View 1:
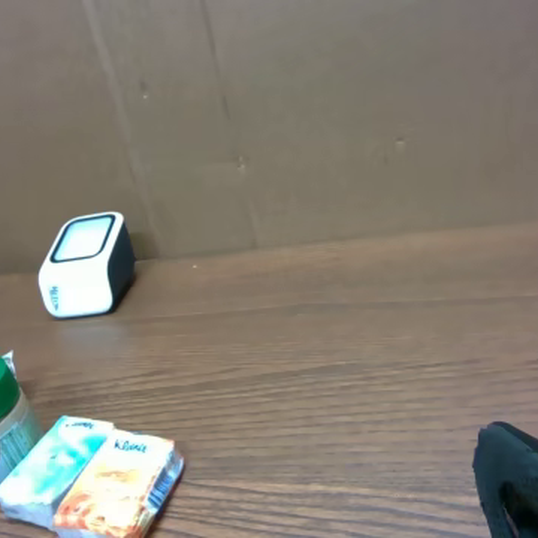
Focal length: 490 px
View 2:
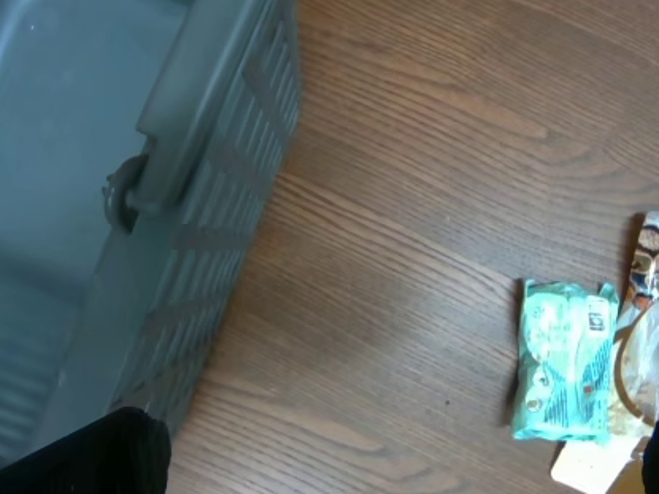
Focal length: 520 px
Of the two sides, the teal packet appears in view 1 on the left.
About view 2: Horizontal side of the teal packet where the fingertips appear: left
